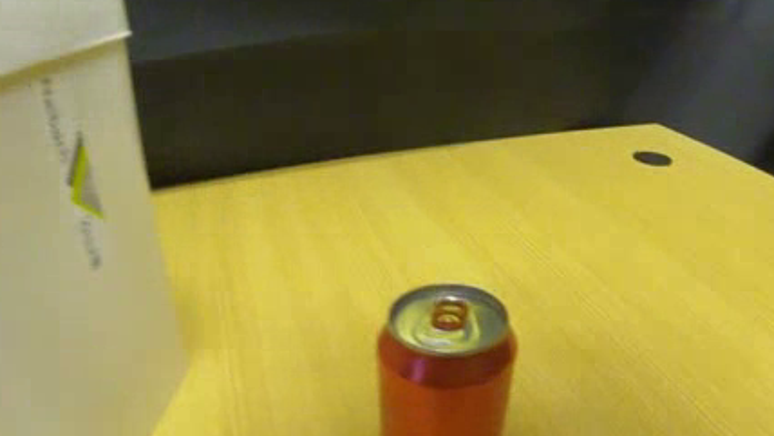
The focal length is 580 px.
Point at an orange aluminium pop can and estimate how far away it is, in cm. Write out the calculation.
Location: (449, 344)
Edges: (380, 392), (507, 392)
Apparent span = 507 - 380 = 127 px
Physical span: about 5.5 cm
Depth = focal length * physical span / apparent span = 580 * 5.5 / 127 = 25.1 cm
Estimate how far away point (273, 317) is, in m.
0.428
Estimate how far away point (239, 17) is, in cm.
53.0
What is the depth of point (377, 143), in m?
0.664
